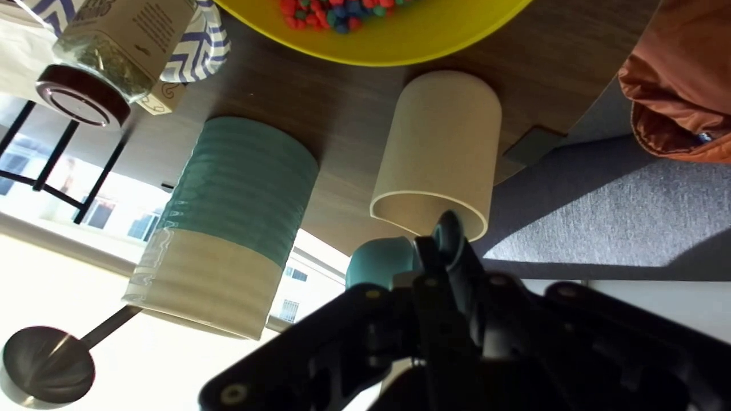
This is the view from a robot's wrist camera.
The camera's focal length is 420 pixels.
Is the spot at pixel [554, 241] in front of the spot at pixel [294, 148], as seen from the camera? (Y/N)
N.
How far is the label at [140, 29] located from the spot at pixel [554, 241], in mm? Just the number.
1518
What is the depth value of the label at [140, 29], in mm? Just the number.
252
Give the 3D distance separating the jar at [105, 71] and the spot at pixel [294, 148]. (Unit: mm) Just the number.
222
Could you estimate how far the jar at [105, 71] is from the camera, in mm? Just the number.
243
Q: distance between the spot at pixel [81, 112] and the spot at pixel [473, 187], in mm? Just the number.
245
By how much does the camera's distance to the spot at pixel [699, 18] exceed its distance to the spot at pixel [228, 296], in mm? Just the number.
109
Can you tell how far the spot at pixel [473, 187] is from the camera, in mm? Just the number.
268
